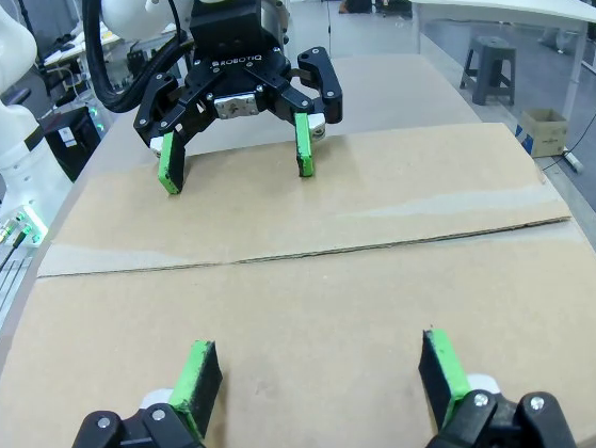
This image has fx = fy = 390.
Input: What is the depth value of the box at column 543, row 133? Answer in meters. Round it. Return JSON.
Output: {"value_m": 1.66}
